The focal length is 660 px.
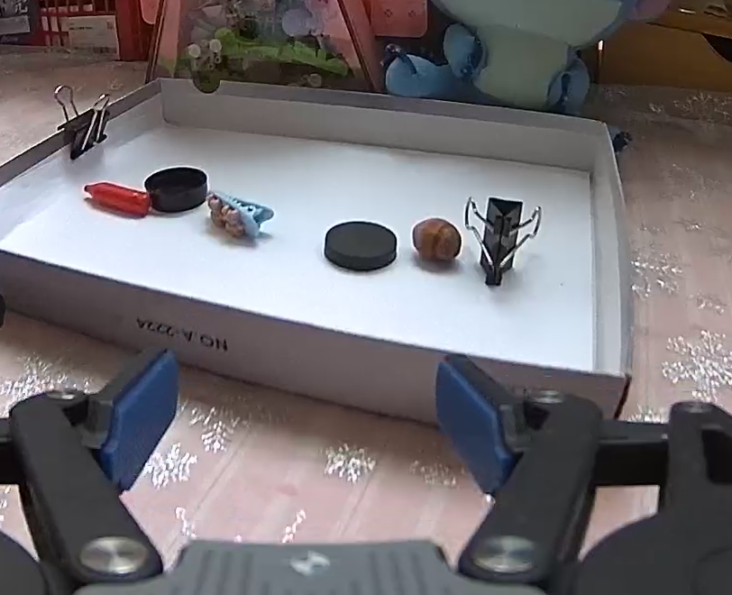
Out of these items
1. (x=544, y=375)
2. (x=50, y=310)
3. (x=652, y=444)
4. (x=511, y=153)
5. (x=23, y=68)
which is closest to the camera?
(x=652, y=444)

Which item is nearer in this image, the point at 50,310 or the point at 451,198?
the point at 50,310

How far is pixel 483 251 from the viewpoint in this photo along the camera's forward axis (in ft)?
0.978

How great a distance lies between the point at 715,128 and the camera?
0.421 m

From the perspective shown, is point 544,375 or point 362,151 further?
point 362,151

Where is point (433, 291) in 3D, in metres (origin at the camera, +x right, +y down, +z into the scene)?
(0.029, -0.002, 0.290)

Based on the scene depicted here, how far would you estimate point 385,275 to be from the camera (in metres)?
0.300

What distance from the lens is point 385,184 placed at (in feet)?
1.218

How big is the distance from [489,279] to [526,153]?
0.131m

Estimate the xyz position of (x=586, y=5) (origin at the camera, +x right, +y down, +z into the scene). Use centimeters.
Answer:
(13.5, -16.9, 35.9)

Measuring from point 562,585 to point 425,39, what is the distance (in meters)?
0.424

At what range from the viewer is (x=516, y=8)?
366 mm

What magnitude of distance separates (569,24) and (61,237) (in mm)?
314

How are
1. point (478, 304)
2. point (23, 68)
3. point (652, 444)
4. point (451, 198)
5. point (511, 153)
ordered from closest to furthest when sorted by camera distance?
1. point (652, 444)
2. point (478, 304)
3. point (451, 198)
4. point (511, 153)
5. point (23, 68)

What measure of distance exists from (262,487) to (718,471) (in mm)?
151

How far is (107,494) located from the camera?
0.227 feet

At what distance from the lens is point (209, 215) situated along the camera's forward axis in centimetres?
33.7

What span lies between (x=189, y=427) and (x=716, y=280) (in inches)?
9.77

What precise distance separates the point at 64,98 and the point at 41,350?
32.1cm

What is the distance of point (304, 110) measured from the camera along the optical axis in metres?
0.417

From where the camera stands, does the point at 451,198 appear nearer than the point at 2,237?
No

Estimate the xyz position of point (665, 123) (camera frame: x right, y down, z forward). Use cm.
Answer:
(21.7, -11.8, 43.7)

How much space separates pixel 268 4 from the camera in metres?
0.426
